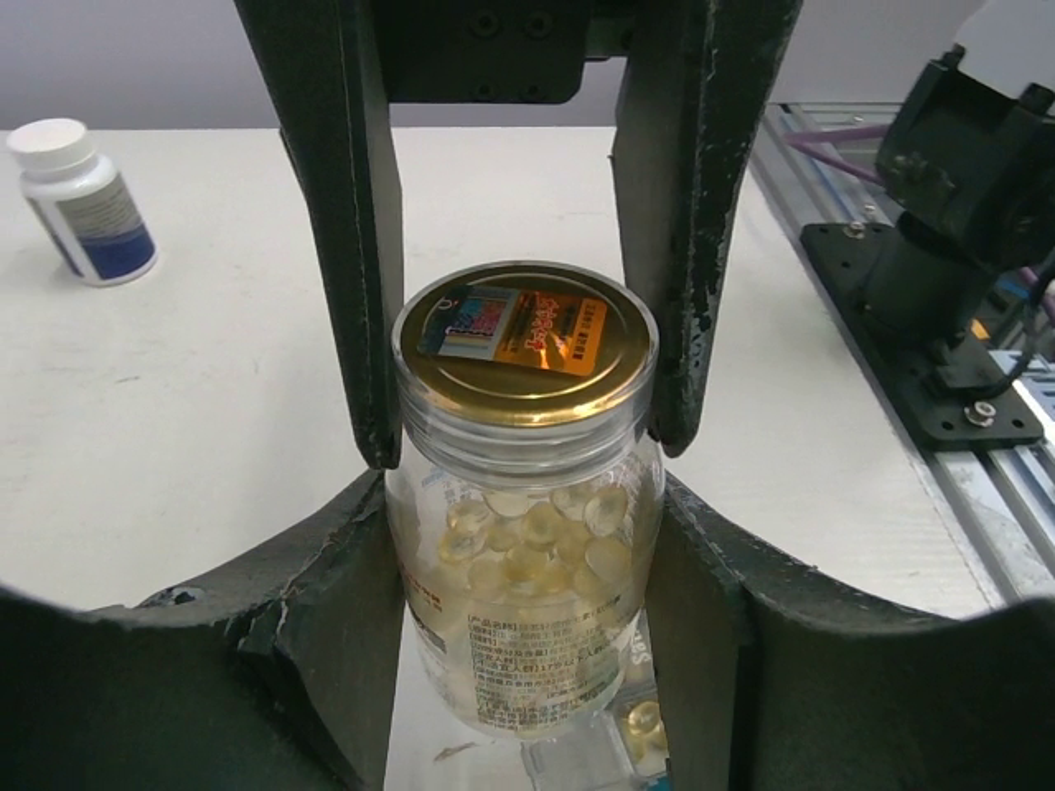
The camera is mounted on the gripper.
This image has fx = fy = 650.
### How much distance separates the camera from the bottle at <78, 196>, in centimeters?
about 36.0cm

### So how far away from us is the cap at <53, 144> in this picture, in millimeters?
about 346mm

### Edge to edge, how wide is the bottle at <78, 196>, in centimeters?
about 5.0cm

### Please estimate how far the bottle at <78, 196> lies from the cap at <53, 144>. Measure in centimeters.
about 2.8cm

